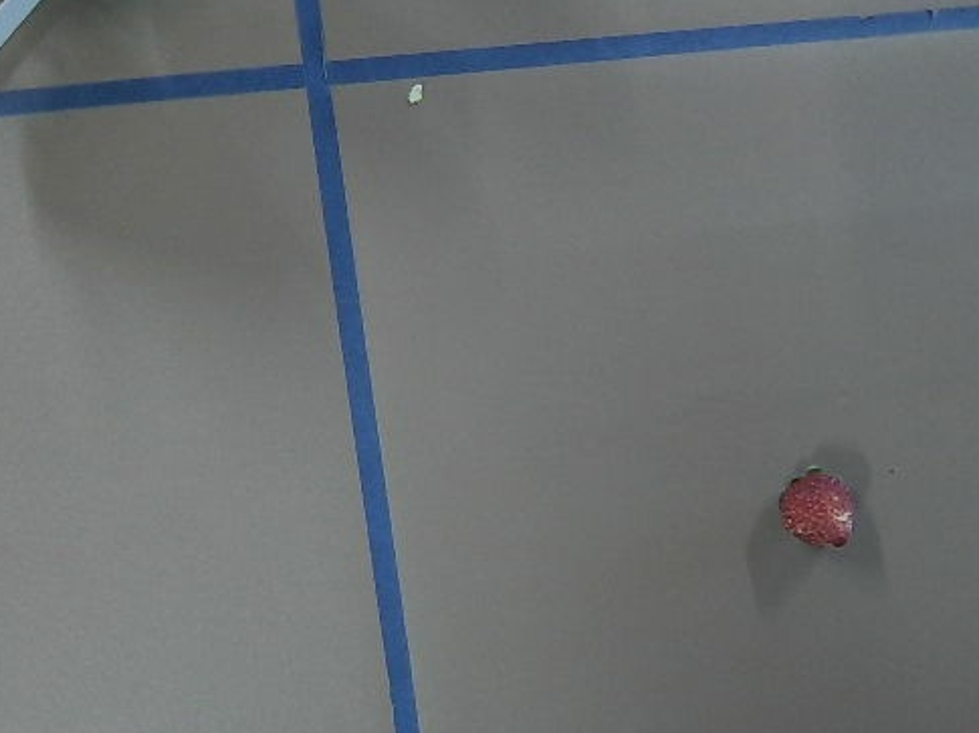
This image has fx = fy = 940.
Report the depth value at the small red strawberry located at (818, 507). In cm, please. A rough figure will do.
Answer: ~38 centimetres
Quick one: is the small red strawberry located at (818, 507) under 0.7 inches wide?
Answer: No
